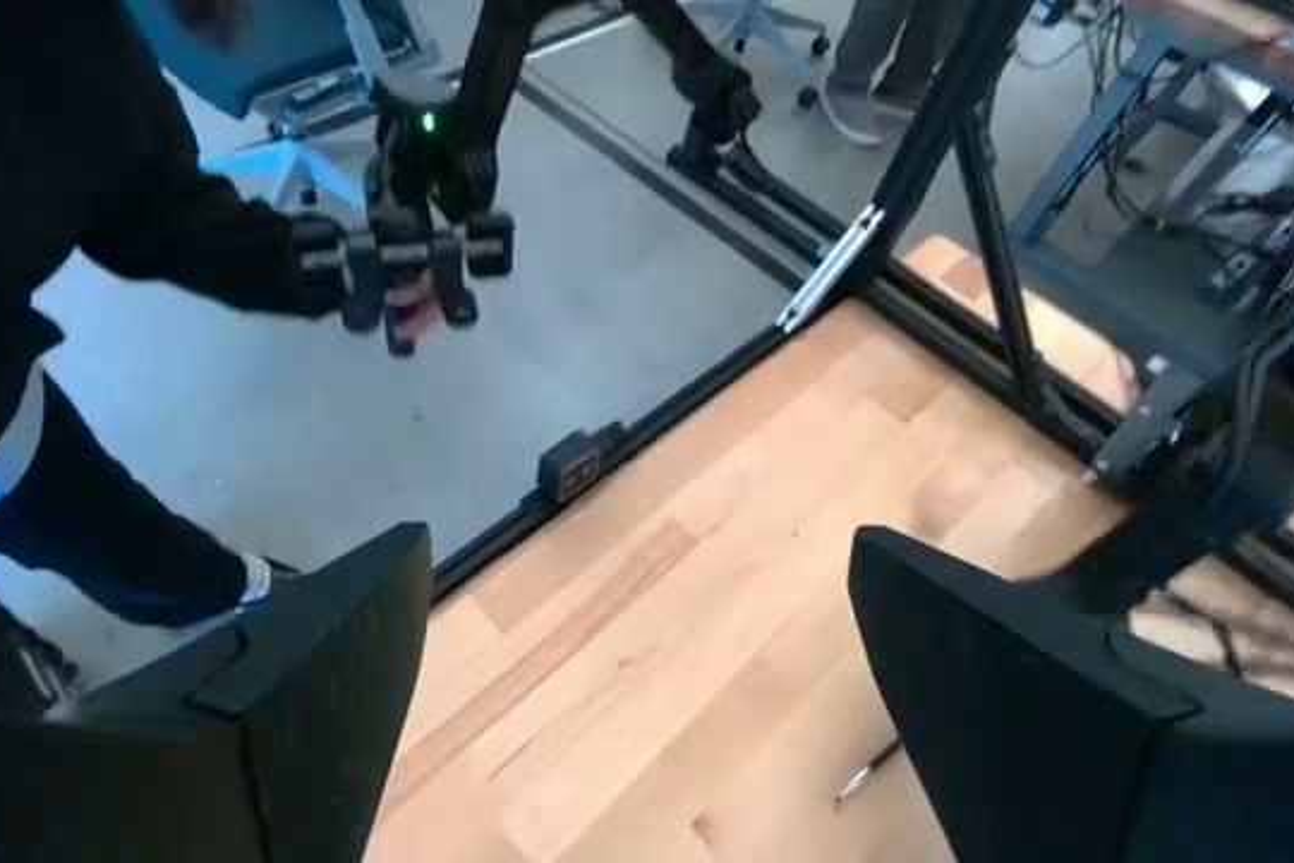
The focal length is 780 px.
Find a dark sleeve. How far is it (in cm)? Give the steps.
Location: (200, 238)
Endpoints: (113, 270), (224, 178)
Size in the image = √((224 − 113)² + (270 − 178)²) = 144 px
True size ≈ 11.3 cm
Depth = focal length × true size / size in the image = 780 × 11.3 / 144 = 61.2 cm
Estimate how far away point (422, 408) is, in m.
1.75
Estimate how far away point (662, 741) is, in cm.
56.5
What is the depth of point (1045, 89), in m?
2.71
